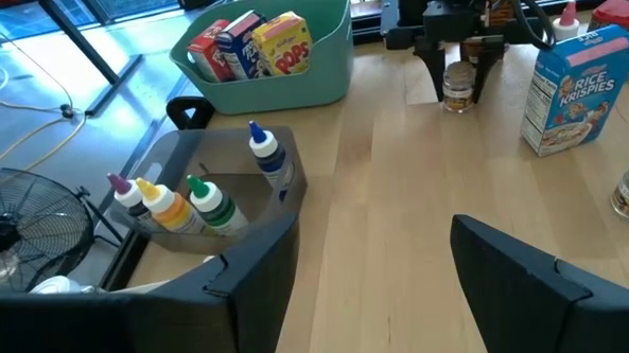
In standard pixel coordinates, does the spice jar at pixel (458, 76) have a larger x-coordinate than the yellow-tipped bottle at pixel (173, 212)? Yes
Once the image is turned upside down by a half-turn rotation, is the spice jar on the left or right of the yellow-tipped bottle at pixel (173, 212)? Left
